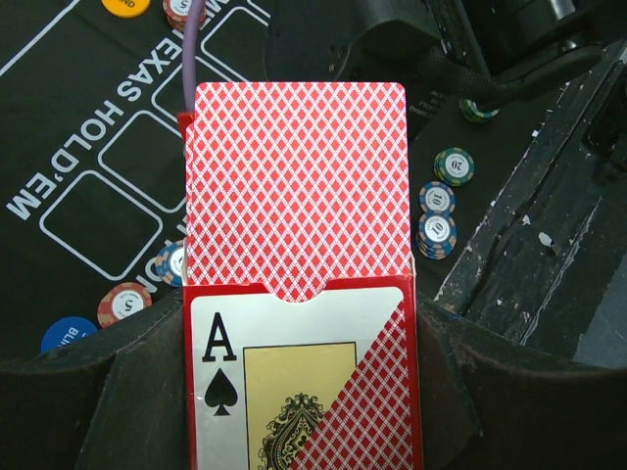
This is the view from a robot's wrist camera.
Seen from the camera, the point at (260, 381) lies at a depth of 66 mm.
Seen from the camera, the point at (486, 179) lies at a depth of 418 mm.
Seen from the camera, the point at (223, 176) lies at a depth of 110 mm.
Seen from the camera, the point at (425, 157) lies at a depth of 412 mm.
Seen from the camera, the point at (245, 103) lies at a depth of 113 mm.
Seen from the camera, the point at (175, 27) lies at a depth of 396 mm.
